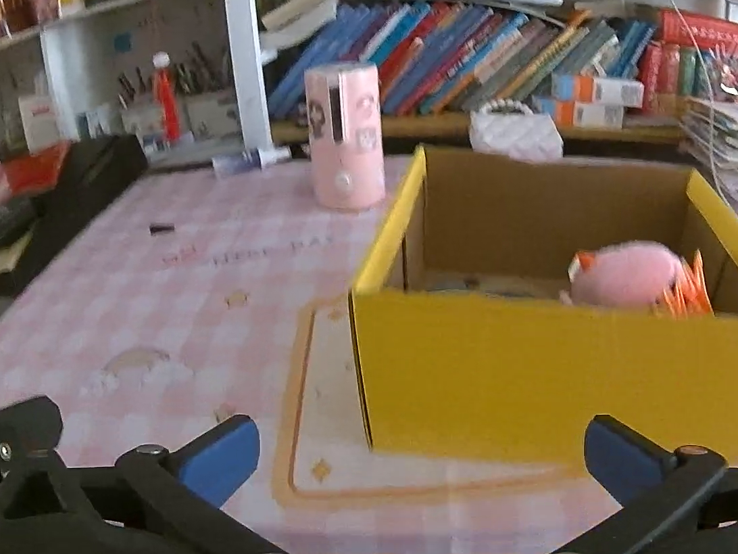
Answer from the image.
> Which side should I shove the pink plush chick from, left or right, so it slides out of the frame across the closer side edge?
left
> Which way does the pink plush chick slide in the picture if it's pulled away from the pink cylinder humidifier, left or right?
right
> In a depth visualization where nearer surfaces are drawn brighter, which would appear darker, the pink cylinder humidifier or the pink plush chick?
the pink cylinder humidifier
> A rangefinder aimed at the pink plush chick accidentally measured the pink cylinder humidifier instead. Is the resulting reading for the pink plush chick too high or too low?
too high
